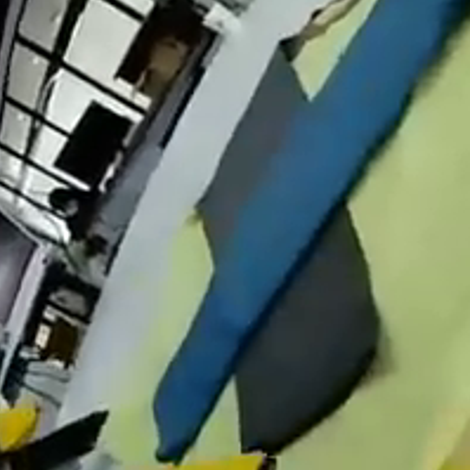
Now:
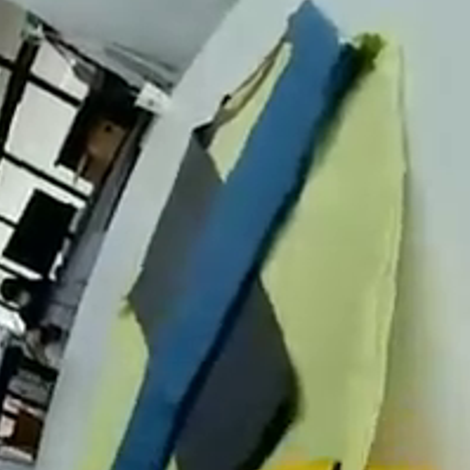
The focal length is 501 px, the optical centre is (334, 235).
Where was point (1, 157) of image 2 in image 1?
[59, 67]
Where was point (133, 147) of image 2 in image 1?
[195, 66]
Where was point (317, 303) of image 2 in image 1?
[423, 284]
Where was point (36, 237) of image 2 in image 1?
[89, 149]
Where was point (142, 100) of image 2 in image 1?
[210, 20]
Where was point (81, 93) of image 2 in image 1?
[146, 8]
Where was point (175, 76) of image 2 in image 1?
out of view
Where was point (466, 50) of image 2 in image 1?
out of view
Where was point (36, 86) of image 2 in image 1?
out of view
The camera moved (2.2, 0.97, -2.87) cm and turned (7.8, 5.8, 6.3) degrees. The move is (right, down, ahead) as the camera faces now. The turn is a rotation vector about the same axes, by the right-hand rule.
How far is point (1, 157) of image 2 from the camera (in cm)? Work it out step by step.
In image 1: (59, 67)
Lens distortion: too large to triangulate
Depth by eye ≈ 413.4 cm
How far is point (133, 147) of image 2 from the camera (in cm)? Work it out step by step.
In image 1: (195, 66)
Lens distortion: too large to triangulate
Depth by eye ≈ 260.3 cm
